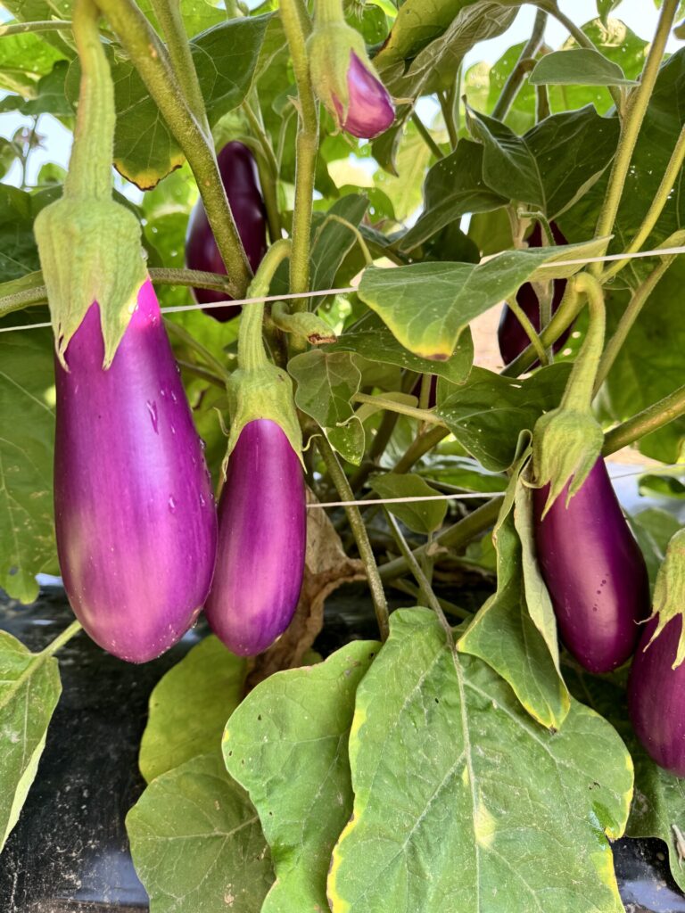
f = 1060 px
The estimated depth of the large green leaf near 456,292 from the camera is 46.6 centimetres.
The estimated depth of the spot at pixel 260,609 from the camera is 55.1 centimetres.
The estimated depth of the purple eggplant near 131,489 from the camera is 47.6 centimetres.
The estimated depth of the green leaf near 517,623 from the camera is 59.3 centimetres.
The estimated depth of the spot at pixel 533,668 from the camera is 57.9 centimetres.
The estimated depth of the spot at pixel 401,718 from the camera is 58.0 centimetres.
